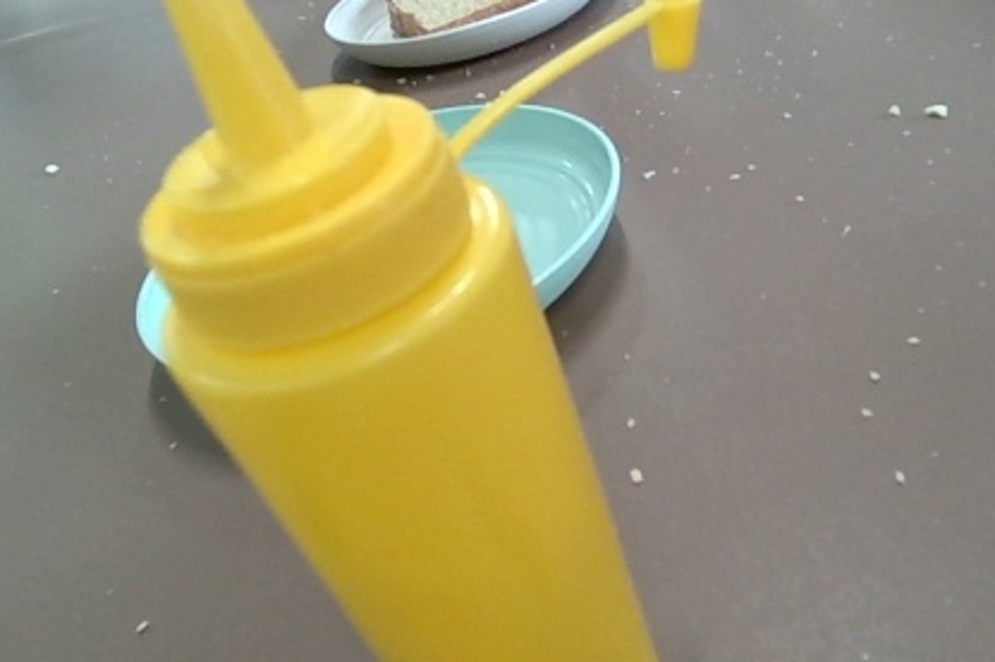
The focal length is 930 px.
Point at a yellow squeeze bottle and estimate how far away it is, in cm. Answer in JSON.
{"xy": [357, 338], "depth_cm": 10.4}
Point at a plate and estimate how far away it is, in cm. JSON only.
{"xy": [357, 22], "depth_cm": 63.5}
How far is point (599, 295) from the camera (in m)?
0.340
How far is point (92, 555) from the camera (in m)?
0.294
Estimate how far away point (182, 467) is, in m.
0.319
